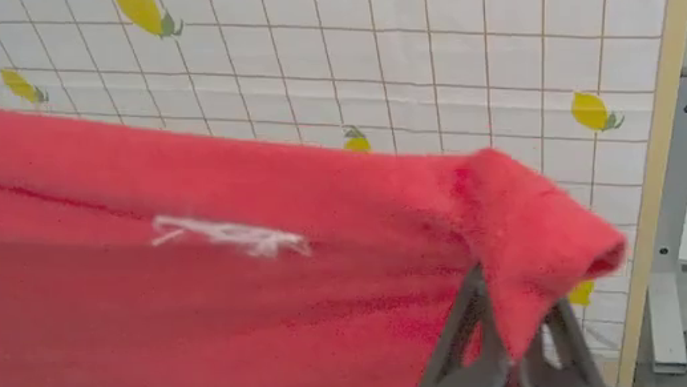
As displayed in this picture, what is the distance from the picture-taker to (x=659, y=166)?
1.900 feet

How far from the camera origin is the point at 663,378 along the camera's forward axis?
0.772 meters

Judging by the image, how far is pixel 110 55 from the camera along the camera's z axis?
716mm

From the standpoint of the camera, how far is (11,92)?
0.792m

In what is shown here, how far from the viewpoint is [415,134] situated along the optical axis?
65.2 cm

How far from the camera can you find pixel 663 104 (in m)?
0.542

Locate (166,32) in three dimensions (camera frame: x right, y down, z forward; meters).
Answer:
(-0.162, -0.152, 0.676)

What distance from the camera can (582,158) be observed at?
0.603 meters

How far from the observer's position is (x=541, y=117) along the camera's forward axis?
1.941 feet

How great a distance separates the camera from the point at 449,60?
0.589 metres
